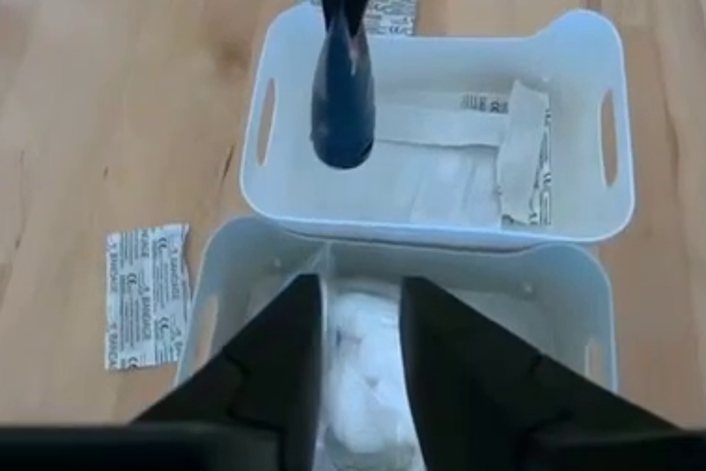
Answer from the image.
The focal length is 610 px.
The depth of the small black tube at (342, 111) is 23.9 cm.
The sideways correction needed to align the end effector with the white tray at (273, 120) is 3.3 cm left.
The approach depth from the fingertips to the white tray at (273, 120) is about 27.4 cm.
